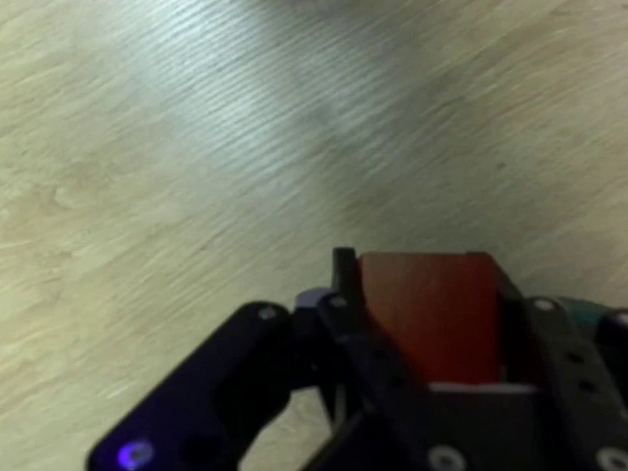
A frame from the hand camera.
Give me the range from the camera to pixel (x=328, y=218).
26.1 cm
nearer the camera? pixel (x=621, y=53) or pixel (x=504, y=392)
pixel (x=504, y=392)
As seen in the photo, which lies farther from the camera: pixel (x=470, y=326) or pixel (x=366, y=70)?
pixel (x=366, y=70)
